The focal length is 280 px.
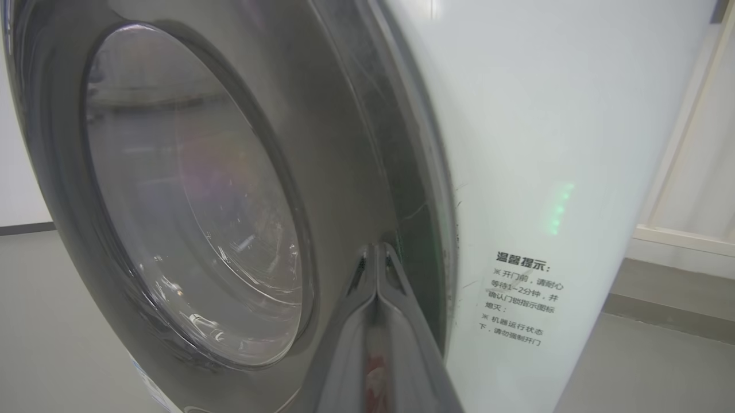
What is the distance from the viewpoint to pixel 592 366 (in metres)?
0.616

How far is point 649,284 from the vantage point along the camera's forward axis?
0.741 meters

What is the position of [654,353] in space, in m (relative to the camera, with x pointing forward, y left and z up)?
(0.628, -0.682, -0.292)

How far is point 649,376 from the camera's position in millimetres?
580

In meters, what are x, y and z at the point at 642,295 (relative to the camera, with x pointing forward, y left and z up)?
(0.755, -0.772, -0.184)

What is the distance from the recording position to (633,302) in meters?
0.751

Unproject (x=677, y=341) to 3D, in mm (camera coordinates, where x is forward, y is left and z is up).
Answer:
(651, -769, -275)

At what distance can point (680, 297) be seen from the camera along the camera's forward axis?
740 millimetres

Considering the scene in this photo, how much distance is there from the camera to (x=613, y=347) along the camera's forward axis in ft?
2.150

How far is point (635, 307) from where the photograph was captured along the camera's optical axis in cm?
75.9

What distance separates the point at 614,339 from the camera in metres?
0.676

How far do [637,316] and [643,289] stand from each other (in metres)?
0.076

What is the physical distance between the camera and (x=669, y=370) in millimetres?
583
